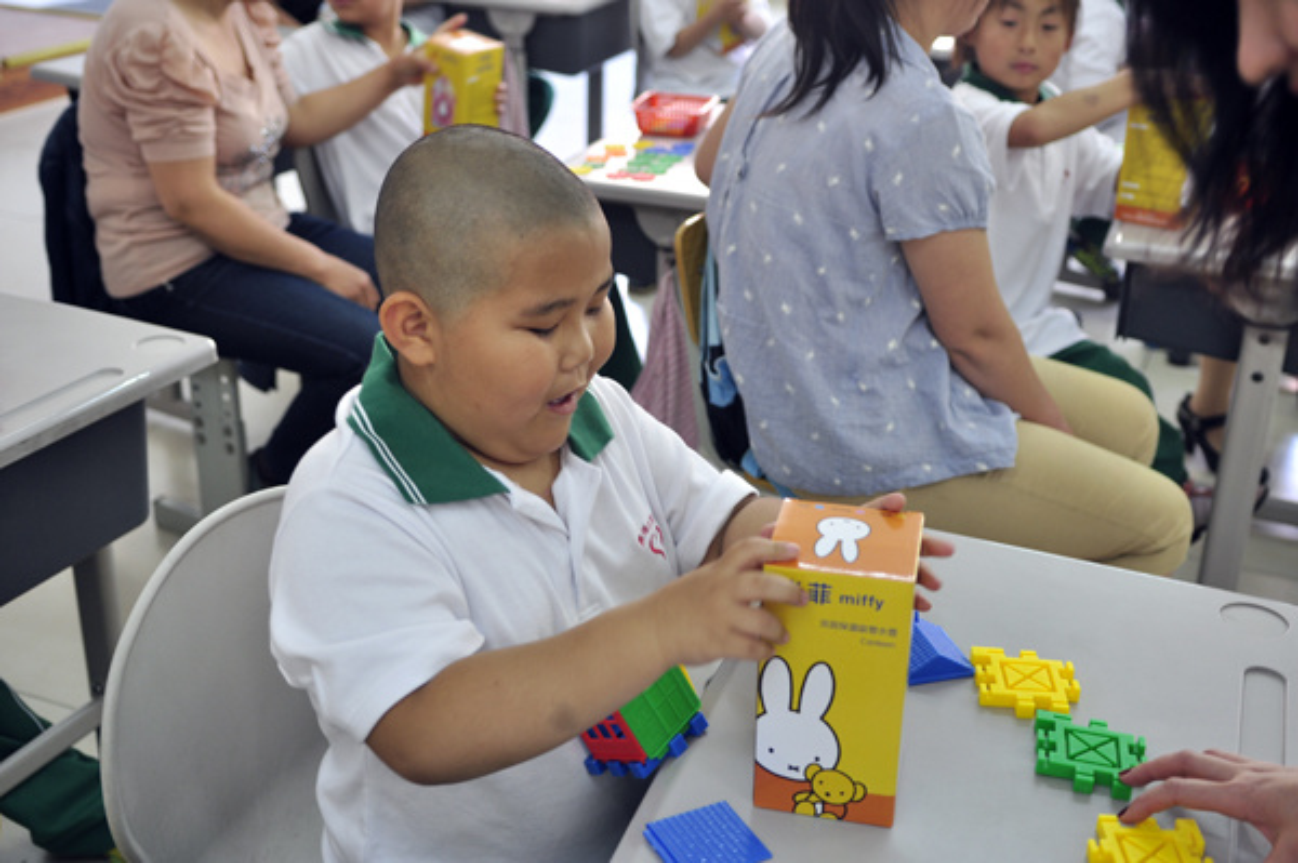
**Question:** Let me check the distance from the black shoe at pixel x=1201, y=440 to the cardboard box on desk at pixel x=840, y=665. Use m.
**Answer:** As the crow flies, the black shoe at pixel x=1201, y=440 to the cardboard box on desk at pixel x=840, y=665 is 1.76 m.

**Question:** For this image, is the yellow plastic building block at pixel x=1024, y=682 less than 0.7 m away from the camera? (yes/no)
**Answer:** no

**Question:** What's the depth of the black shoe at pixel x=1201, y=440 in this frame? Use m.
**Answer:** The distance between the camera and the black shoe at pixel x=1201, y=440 comes out to 2.78 m.

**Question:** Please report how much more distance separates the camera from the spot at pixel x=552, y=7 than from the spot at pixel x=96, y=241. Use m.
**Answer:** Along the optical axis, the spot at pixel x=552, y=7 lies beyond the spot at pixel x=96, y=241 by 1.27 m.

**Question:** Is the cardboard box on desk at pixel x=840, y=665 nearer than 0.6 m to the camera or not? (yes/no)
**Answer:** no

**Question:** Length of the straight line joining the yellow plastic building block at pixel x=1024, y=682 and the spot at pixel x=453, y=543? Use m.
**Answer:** The straight-line distance between the yellow plastic building block at pixel x=1024, y=682 and the spot at pixel x=453, y=543 is 0.38 m.

